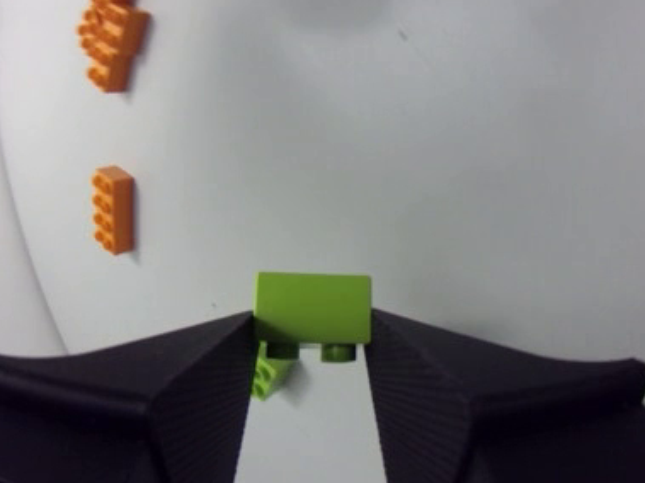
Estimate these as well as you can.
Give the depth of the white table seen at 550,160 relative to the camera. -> 114 mm
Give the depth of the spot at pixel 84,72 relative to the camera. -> 276 mm
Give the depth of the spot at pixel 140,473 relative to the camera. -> 36 mm
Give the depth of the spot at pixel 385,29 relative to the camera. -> 132 mm
